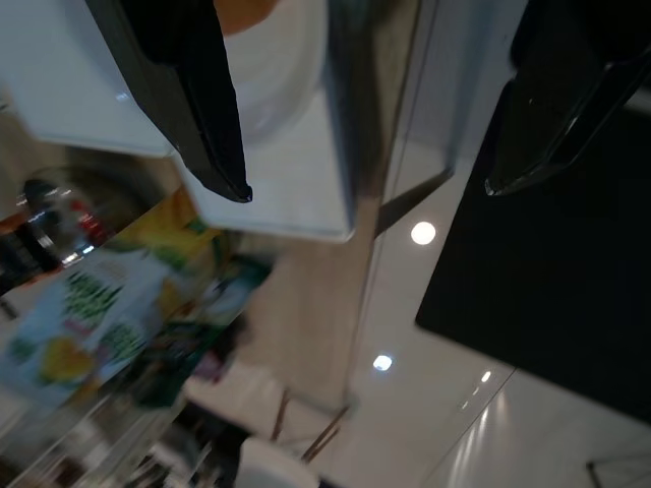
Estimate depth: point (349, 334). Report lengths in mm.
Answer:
490
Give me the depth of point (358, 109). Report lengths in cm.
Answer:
29.0
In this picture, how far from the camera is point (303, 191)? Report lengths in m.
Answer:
0.306
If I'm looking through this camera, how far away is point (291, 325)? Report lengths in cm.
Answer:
53.2
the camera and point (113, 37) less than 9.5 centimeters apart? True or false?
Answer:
true
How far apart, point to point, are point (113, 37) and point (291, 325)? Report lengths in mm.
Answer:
489
